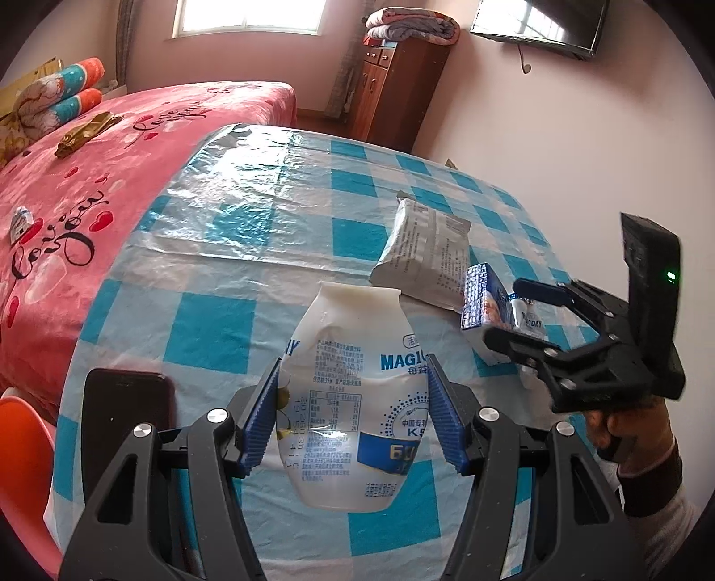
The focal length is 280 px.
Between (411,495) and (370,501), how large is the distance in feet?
0.250

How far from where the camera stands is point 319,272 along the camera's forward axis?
0.710 feet

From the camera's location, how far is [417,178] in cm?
39.0

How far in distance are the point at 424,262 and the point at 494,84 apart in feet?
3.690

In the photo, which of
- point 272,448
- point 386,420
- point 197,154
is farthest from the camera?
point 197,154

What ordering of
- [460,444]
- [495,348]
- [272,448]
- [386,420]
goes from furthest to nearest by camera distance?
1. [495,348]
2. [272,448]
3. [386,420]
4. [460,444]

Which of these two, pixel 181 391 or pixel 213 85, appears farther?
pixel 213 85

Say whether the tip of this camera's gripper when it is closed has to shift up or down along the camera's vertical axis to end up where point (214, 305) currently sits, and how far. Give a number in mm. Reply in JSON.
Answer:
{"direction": "up", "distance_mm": 26}

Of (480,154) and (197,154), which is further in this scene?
(480,154)

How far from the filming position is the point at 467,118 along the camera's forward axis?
99.1 centimetres

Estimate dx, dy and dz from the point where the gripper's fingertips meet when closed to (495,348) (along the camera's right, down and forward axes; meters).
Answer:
(0.094, 0.003, 0.030)

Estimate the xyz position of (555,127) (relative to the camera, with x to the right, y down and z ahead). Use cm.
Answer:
(61.6, -50.2, 54.8)

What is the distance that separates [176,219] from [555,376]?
31.1 cm

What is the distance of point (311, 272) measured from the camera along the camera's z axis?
21.4cm

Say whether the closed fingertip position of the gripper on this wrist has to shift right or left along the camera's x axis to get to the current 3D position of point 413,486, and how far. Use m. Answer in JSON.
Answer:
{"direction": "right", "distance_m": 0.036}

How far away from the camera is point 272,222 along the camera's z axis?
239 millimetres

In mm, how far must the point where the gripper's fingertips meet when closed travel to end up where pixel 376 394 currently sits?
36

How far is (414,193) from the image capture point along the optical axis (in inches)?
13.83

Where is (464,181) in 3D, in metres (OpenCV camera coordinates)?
(0.207, -0.206, 0.452)

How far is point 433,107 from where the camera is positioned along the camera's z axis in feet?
4.185

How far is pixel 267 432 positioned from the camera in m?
0.081

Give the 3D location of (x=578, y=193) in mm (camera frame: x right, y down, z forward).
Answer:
(607, -265, 516)

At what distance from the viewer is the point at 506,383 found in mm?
196

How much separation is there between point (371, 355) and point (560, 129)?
90.5 centimetres

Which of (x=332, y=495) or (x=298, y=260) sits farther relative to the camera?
(x=298, y=260)

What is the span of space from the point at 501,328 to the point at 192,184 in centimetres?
31.5

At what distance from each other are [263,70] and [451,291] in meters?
2.672
